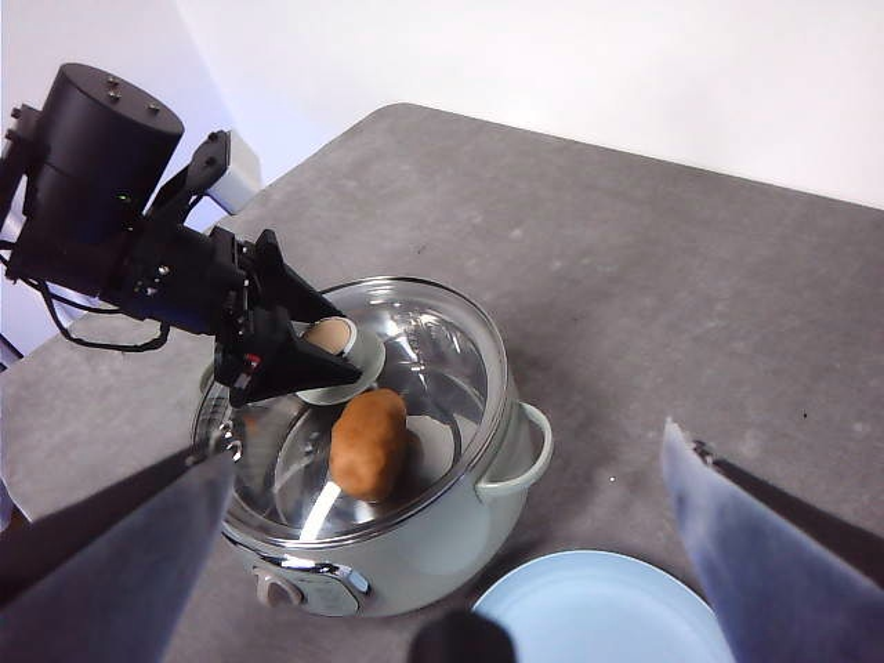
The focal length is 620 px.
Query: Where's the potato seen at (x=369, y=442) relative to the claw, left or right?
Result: Left.
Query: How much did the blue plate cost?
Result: Can't tell from the photo.
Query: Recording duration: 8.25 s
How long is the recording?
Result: The recording lasts 8.25 s.
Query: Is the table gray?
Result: Yes, the table is gray.
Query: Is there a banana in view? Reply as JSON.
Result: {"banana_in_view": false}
